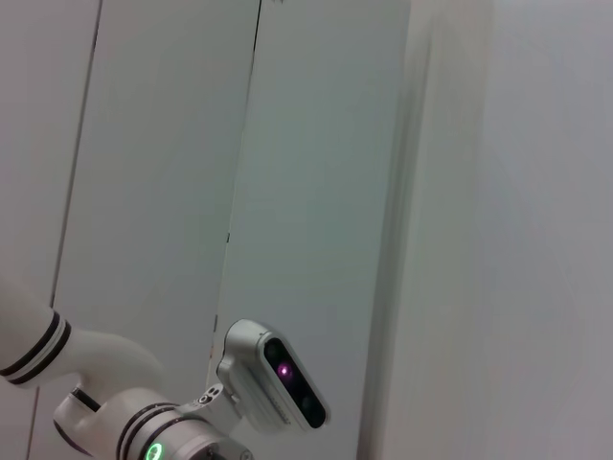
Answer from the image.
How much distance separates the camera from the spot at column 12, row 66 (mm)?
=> about 1438 mm
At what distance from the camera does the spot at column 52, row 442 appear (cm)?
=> about 141.1 cm
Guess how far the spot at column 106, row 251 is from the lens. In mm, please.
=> about 1466 mm
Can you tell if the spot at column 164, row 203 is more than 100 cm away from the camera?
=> yes
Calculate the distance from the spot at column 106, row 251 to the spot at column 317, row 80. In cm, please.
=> about 68.3 cm
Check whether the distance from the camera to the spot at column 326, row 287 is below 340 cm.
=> yes
